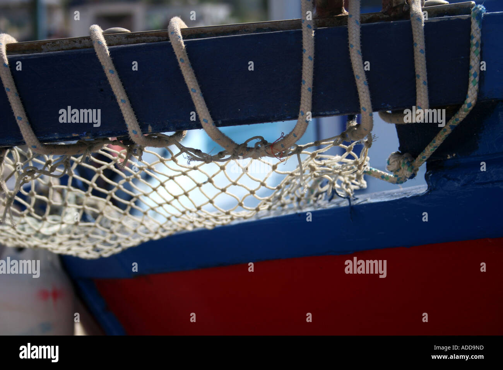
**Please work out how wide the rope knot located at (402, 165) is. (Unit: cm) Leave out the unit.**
3.0

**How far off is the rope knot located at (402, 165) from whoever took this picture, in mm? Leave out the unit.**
799

